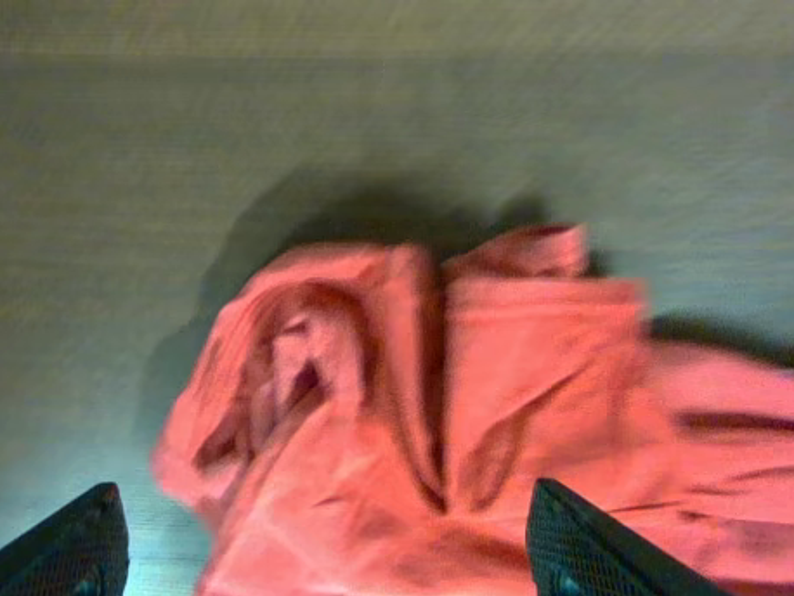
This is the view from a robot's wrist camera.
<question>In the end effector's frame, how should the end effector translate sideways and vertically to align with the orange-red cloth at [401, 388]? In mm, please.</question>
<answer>right 30 / down 62</answer>
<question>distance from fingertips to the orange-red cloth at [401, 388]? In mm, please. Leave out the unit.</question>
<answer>147</answer>
